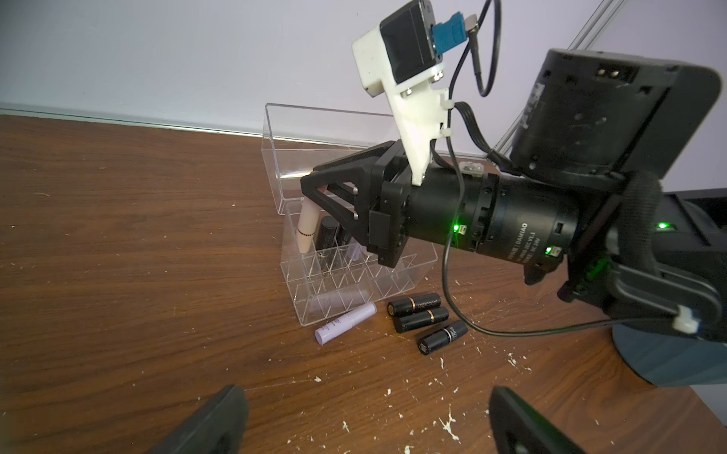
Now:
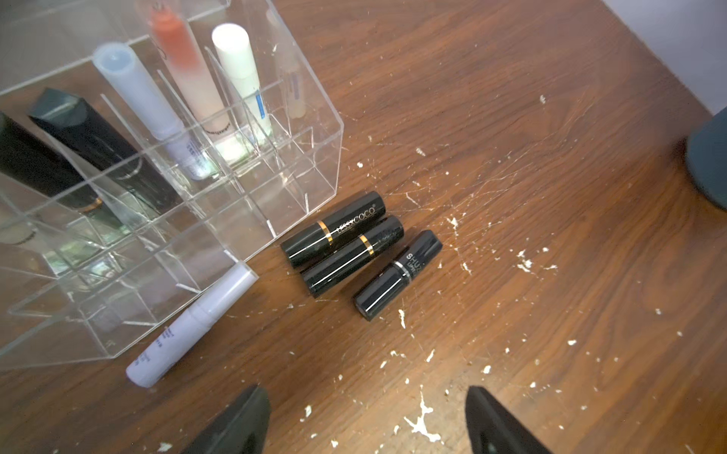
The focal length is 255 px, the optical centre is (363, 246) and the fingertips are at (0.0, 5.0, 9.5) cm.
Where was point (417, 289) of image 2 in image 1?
[451, 351]
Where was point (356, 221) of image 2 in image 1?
[427, 303]
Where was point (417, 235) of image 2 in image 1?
[455, 320]
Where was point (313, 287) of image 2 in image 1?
[404, 325]
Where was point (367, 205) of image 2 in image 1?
[434, 298]
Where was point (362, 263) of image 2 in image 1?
[427, 324]
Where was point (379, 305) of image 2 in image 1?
[434, 347]
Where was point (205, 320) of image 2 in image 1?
[351, 323]
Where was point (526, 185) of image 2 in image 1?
[514, 318]
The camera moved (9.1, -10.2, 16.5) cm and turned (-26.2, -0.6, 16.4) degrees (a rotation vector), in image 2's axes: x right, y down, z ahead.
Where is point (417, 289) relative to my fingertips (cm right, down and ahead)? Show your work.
In image 1: (451, 351)
Lens distortion: small, but non-square pixels can throw off triangulation
Depth by eye ≈ 20.1 cm
Right of the camera ≈ 4.3 cm
Down from the camera ≈ 3.1 cm
From the fingertips = (right, down, depth) - fingertips = (4.3, 3.1, 20.1) - (0.0, 5.0, 9.5) = (4.3, -1.9, 10.6) cm
Would closing now pinch that exact spot? no
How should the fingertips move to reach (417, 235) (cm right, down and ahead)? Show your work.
In image 1: (455, 320)
Lens distortion: small, but non-square pixels can throw off triangulation
Depth by eye ≈ 19.8 cm
Right of the camera = (x - centre x) · depth / focal length = (417 - 363) · 19.8 / 255 = 4.2 cm
Down from the camera = (y - centre y) · depth / focal length = (235 - 246) · 19.8 / 255 = -0.9 cm
From the fingertips = (right, down, depth) - fingertips = (4.2, -0.9, 19.8) - (0.0, 5.0, 9.5) = (4.2, -5.9, 10.3) cm
Would closing now pinch that exact spot? no
